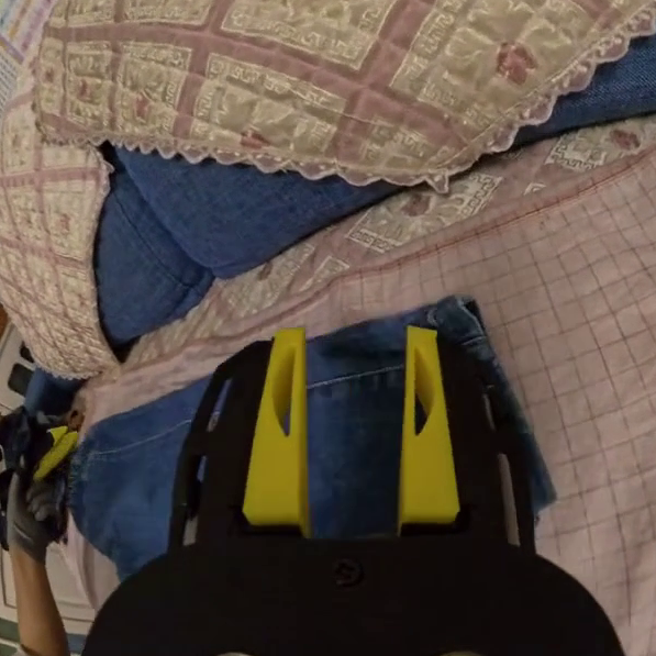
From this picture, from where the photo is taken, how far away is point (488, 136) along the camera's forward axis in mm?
239

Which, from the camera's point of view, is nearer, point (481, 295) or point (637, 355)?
point (637, 355)

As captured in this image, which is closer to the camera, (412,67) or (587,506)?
(587,506)

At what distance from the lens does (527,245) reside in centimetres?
23.2

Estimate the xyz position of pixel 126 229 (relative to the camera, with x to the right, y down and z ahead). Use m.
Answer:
(-0.389, -0.186, 0.513)

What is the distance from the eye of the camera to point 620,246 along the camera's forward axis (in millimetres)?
171

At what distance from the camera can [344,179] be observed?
301 millimetres

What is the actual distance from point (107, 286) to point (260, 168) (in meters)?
0.481

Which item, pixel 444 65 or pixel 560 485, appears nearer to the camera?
pixel 560 485

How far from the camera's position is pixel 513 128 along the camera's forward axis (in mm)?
220

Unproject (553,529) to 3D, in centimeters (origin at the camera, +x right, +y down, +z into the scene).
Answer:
(13.9, 13.0, 13.6)

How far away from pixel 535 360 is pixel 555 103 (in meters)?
0.243

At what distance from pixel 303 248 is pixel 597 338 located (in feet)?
1.280

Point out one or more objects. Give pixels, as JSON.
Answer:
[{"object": "blue jeans", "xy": [356, 426]}]

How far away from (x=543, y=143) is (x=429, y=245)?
0.198 meters

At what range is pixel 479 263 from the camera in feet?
0.837

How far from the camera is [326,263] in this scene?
0.401 m

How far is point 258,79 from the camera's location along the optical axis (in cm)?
24.4
